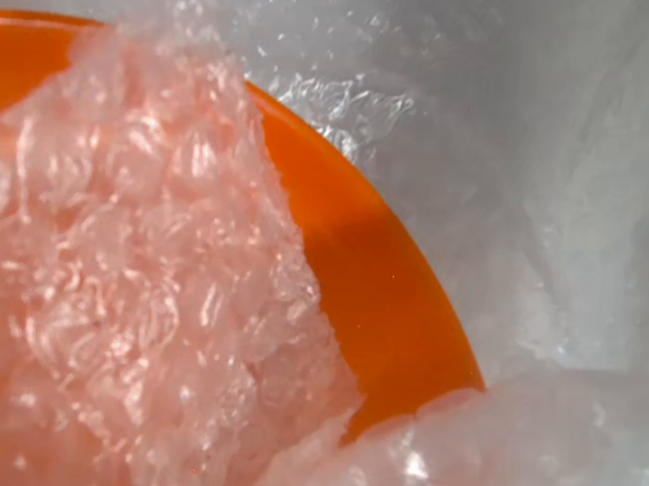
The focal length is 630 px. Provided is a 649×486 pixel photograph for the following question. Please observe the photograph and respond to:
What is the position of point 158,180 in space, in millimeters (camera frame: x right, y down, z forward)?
(-31, -11, 115)

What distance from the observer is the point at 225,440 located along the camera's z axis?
0.104 meters

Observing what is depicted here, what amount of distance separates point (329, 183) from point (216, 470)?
0.068 meters

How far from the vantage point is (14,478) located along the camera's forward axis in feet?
0.283

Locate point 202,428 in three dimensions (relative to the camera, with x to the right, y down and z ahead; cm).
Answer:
(-2.1, 2.9, 10.2)

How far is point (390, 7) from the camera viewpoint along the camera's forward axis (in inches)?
7.38

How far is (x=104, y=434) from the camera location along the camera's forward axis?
94 millimetres

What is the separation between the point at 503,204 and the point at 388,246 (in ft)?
0.163

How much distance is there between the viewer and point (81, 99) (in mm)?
114

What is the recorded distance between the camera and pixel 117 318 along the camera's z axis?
0.329 feet

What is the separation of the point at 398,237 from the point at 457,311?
0.025 metres

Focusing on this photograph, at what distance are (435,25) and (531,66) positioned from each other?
0.129ft

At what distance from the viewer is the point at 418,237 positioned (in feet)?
0.539

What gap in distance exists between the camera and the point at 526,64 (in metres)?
0.217

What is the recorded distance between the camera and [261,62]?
152 millimetres

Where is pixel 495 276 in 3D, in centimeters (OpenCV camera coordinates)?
(4.2, 0.9, 17.8)
